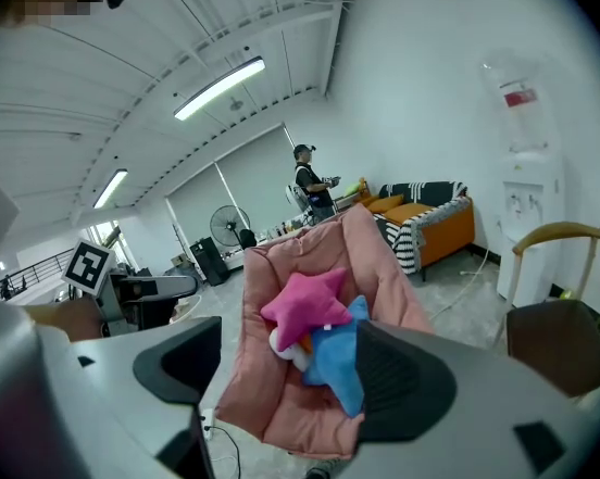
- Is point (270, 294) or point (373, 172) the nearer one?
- Point (270, 294).
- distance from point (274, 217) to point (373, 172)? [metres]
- 2.24 m.
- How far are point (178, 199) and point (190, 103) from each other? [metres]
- 2.95 m.
